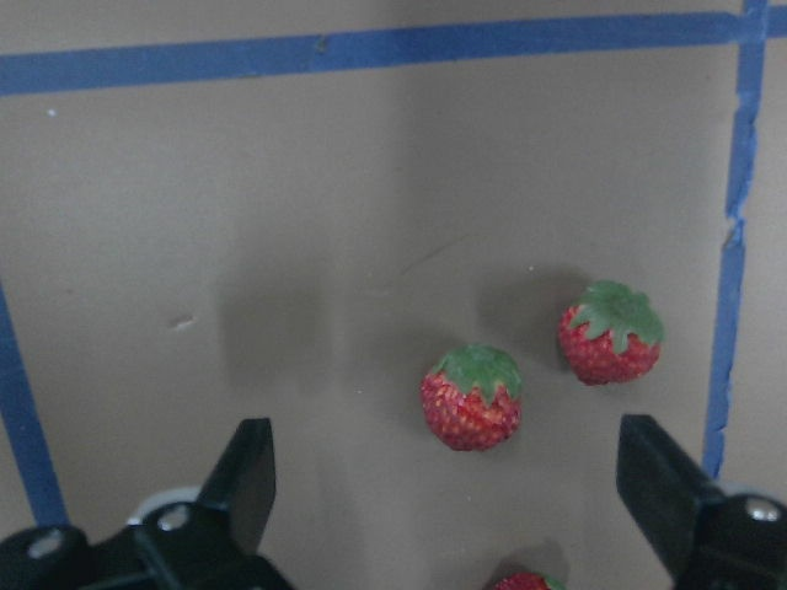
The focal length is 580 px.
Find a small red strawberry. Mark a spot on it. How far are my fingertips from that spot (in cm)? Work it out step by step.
Where the fingertips would meet: pixel (444, 432), depth ≈ 15.9 cm
Small red strawberry: pixel (471, 387), depth ≈ 17.2 cm
Ahead = object depth - fingertip depth = 17.2 - 15.9 = 1.3 cm
Right of the fingertips ≈ 0.9 cm
Down from the fingertips ≈ -1.0 cm
Total distance = √(ahead² + right² + down²) = √(1.3² + 0.9² + (-1.0)²) = 1.9 cm
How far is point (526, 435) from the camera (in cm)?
21.0
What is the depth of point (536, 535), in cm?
22.3
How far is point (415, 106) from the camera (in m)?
0.168
